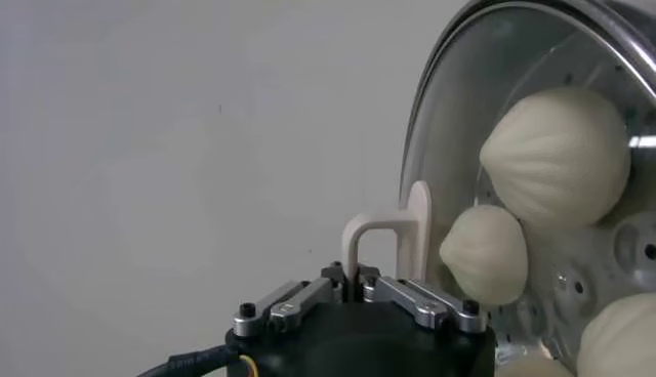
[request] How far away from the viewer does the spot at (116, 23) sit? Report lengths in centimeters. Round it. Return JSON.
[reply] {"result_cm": 50}
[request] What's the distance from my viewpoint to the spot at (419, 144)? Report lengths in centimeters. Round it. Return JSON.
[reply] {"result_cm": 28}
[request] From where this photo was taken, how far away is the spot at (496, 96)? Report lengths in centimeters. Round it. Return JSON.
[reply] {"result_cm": 24}
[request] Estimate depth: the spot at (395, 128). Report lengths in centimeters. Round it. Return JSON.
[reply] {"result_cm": 53}
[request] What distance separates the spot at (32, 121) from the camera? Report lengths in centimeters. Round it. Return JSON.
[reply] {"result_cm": 51}
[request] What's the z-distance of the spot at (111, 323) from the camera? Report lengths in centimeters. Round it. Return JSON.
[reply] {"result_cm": 56}
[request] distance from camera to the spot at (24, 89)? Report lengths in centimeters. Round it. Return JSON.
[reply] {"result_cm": 51}
